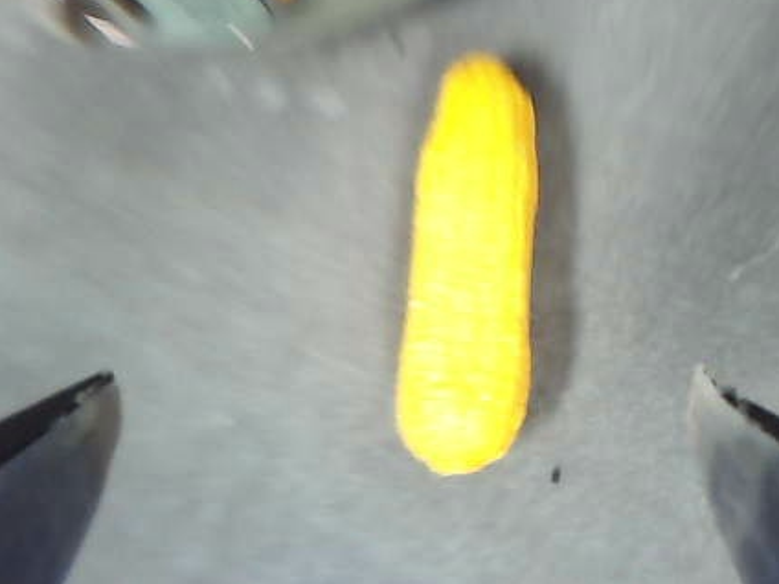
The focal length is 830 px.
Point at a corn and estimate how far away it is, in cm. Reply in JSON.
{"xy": [467, 263], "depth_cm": 26.3}
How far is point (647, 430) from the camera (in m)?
0.272
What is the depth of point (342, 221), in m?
0.313
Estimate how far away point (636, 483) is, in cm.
27.0
